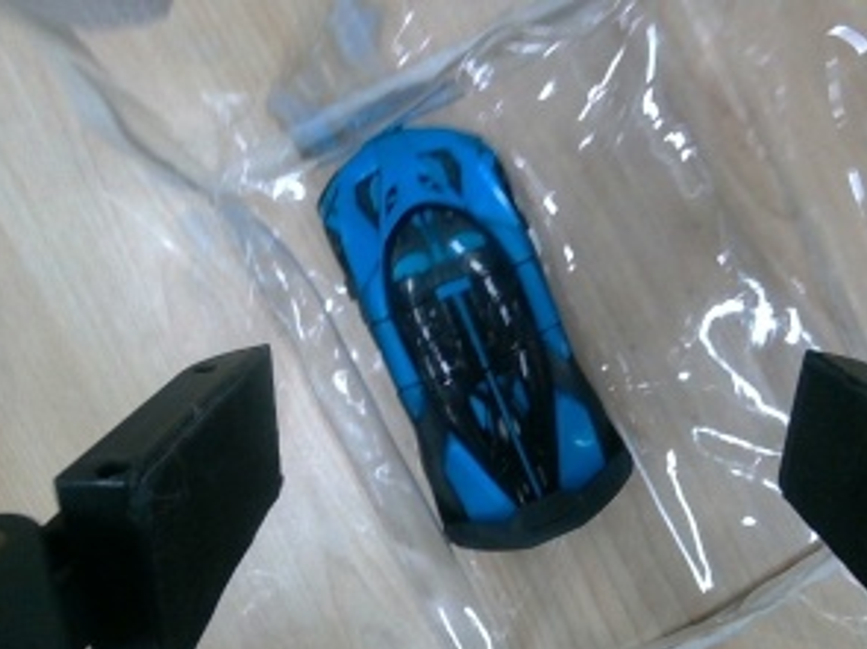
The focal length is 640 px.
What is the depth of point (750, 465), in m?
0.250
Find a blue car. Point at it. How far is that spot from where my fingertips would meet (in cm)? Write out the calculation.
Where the fingertips would meet: at (516, 401), depth ≈ 11.2 cm
Blue car: at (524, 459), depth ≈ 21.7 cm
Ahead = object depth − fingertip depth = 21.7 − 11.2 = 10.5 cm
Right of the fingertips ≈ 1.1 cm
Down from the fingertips ≈ 2.8 cm
Distance = √(ahead² + right² + down²) = √(10.5² + 1.1² + 2.8²) = 10.9 cm
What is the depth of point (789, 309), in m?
0.250
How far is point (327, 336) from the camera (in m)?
0.242
